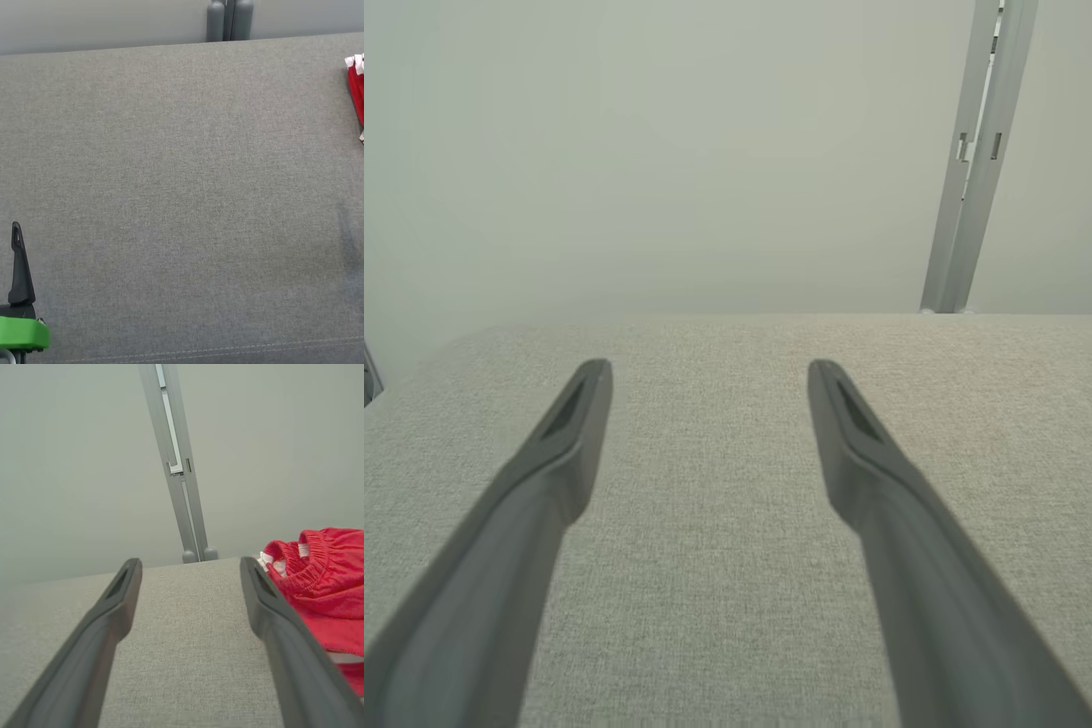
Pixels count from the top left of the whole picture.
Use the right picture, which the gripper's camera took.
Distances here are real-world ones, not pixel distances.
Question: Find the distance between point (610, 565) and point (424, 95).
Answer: 70.1 cm

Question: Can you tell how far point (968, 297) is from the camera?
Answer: 79.6 cm

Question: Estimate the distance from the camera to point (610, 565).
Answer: 23.9 cm

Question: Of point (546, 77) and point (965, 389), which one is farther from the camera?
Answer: point (546, 77)

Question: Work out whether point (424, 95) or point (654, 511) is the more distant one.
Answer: point (424, 95)

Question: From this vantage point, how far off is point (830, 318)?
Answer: 47.9 cm

